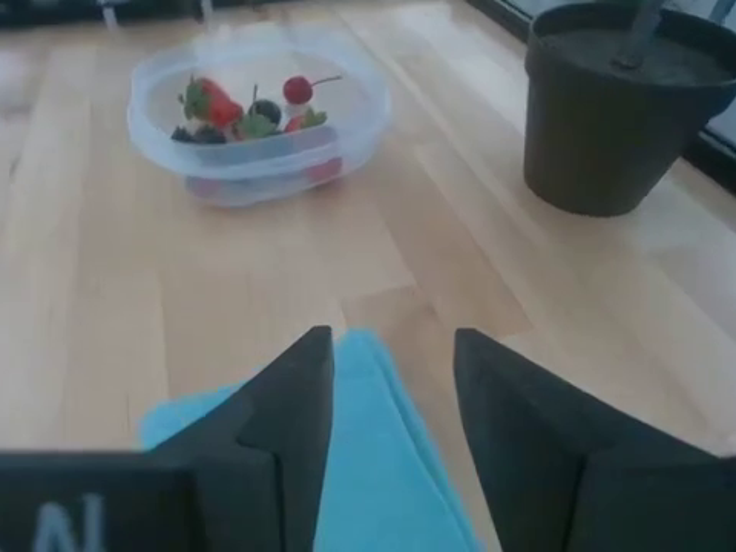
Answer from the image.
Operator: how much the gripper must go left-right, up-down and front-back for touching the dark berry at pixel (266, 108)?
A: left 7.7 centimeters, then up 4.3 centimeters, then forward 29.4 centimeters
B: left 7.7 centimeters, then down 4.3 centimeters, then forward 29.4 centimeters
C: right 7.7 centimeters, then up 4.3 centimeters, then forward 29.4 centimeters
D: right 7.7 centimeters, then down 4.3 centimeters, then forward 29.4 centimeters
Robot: A: left 7.7 centimeters, then up 4.3 centimeters, then forward 29.4 centimeters
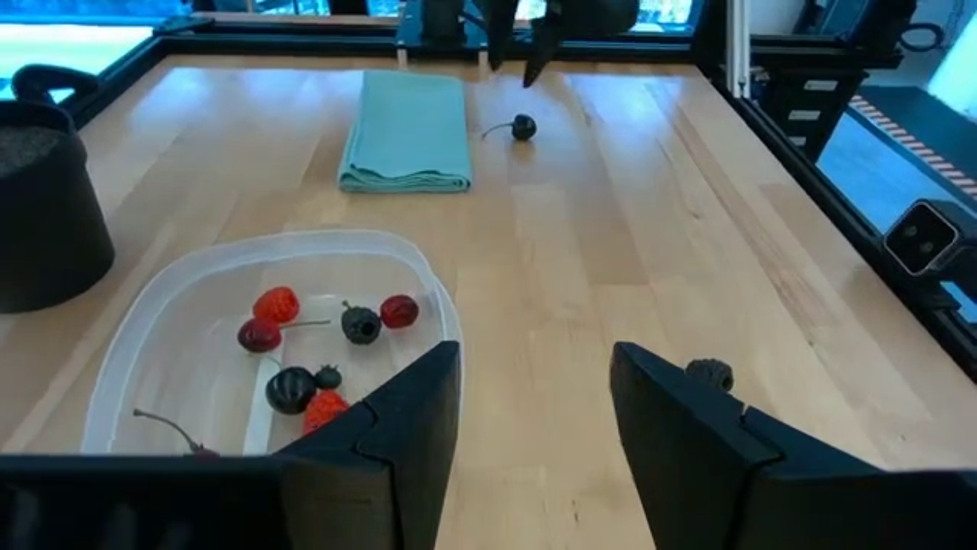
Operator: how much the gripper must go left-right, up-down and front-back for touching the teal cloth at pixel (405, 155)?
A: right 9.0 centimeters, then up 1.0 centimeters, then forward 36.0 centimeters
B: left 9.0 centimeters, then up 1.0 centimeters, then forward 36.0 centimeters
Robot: B: left 9.0 centimeters, then up 1.0 centimeters, then forward 36.0 centimeters
